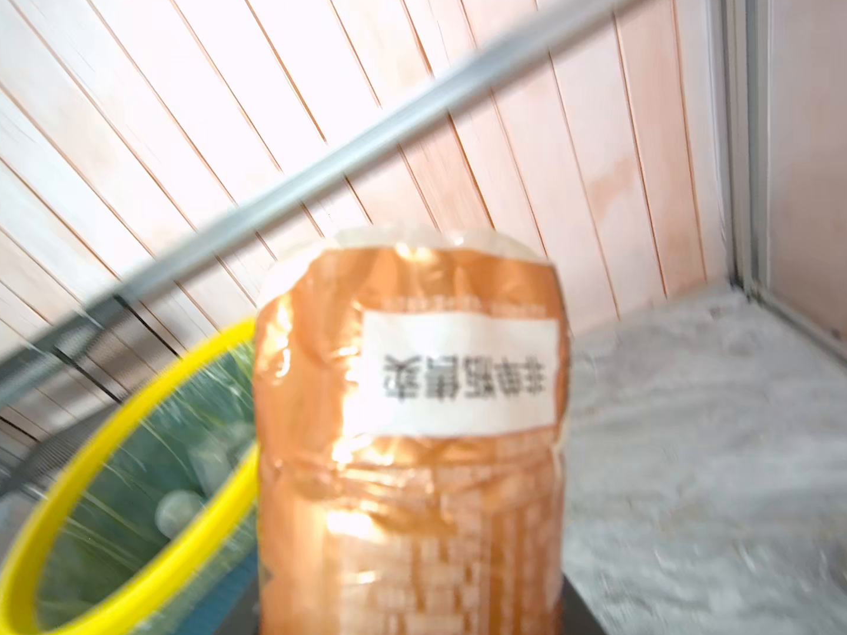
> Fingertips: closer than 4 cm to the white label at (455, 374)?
Nope
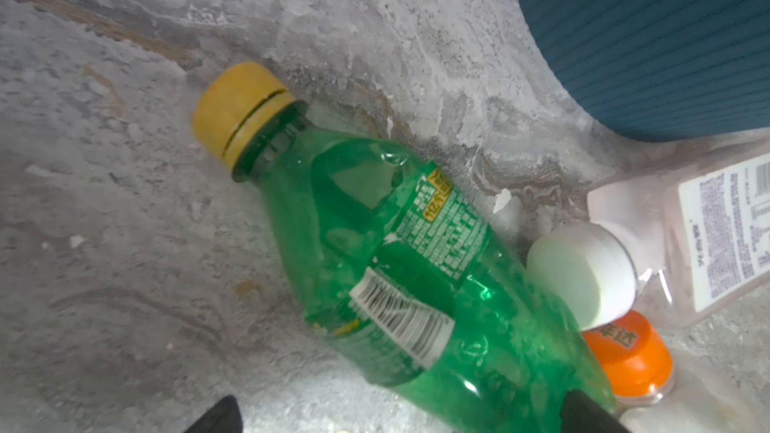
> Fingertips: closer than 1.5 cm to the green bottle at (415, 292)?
Nope
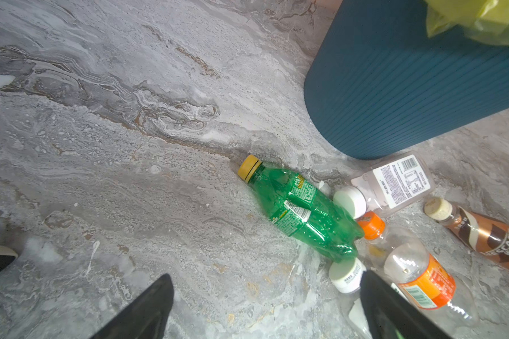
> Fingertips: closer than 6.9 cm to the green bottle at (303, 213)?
Nope
